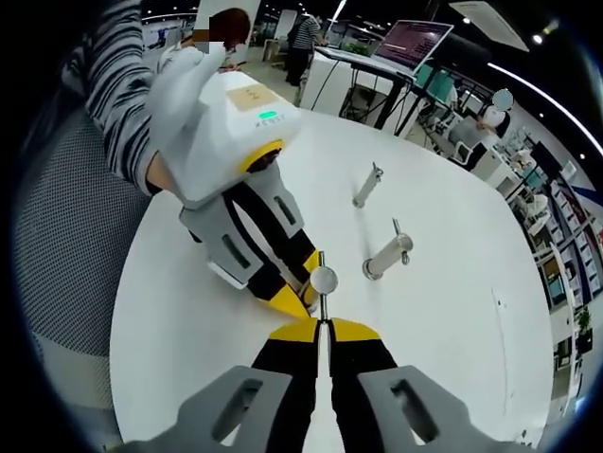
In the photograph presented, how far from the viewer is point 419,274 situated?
226 millimetres

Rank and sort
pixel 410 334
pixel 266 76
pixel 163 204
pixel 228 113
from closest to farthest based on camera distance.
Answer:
pixel 228 113
pixel 410 334
pixel 163 204
pixel 266 76

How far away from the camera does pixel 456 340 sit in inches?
6.84

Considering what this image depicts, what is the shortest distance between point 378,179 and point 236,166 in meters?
0.19

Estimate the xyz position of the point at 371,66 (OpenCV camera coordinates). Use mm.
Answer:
(167, -403, 361)

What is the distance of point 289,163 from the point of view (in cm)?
29.4

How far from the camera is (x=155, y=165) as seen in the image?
4.03 inches

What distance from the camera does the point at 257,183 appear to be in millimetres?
145

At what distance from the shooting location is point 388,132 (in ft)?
5.78

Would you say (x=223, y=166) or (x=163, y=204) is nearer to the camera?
(x=223, y=166)

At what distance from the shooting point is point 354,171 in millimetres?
321

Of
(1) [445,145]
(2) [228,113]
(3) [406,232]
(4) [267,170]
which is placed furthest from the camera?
(1) [445,145]

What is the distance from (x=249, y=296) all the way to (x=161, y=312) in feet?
0.30

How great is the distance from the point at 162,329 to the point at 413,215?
366 millimetres

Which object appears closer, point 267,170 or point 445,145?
point 267,170

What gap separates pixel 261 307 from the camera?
0.555ft

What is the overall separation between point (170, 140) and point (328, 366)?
19.9 centimetres

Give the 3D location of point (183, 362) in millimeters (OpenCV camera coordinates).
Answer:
(-105, 116, 121)

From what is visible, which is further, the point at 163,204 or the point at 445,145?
the point at 445,145

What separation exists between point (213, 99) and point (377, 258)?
0.19m

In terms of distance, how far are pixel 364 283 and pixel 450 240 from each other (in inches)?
8.26

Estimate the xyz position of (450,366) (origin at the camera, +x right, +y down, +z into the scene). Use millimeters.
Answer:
(184, 176, 152)

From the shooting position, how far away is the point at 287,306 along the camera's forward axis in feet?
0.47
